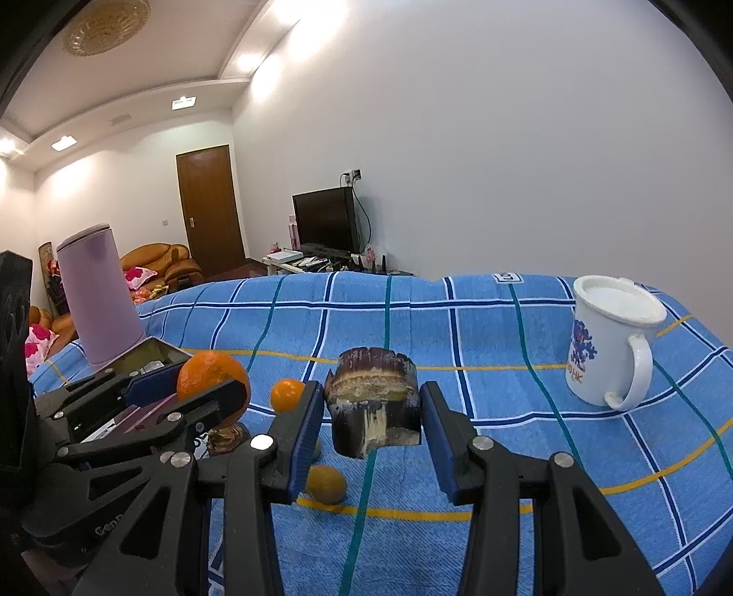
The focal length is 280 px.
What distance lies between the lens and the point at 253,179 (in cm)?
309.7

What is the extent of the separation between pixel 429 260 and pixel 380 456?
141.2 centimetres

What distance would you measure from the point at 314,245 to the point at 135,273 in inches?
99.38

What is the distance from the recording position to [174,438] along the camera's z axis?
8.7cm

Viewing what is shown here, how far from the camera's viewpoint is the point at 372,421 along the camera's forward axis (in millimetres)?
98

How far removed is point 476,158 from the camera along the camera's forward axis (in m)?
1.060

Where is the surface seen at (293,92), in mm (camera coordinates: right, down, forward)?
(-692, -2015, 1881)

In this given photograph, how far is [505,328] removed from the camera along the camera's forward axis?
0.933 feet

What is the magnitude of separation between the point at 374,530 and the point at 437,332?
216 mm

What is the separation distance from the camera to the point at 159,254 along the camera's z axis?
2.921 metres

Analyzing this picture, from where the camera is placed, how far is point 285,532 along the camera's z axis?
130mm

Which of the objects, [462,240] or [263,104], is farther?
[263,104]

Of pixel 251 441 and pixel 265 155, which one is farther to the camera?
pixel 265 155

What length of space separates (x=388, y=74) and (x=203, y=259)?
369.3cm

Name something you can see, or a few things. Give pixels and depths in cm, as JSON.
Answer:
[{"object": "yellowish fruit", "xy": [325, 484], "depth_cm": 14.8}, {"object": "dark cut chunk", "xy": [374, 404], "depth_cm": 10.1}]

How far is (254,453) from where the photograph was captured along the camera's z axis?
7.0 centimetres

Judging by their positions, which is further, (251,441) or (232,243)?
(232,243)

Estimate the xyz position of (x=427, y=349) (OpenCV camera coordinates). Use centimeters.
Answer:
(6.2, 3.6, 30.0)
